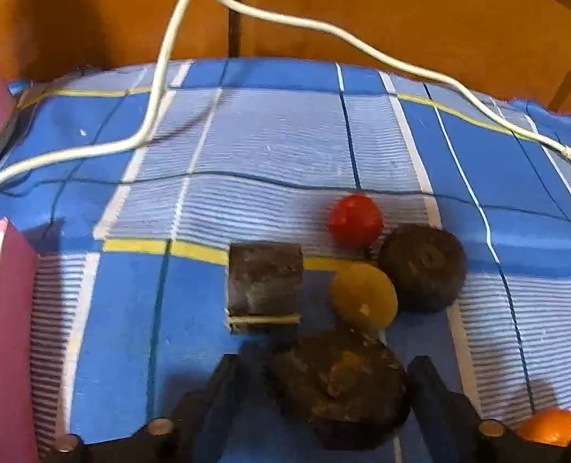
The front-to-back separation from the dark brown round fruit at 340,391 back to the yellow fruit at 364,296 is 3.1 cm.
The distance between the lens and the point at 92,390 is 10.5 cm.
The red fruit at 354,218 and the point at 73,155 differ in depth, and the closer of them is the red fruit at 354,218.
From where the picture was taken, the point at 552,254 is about 16.9 cm away.
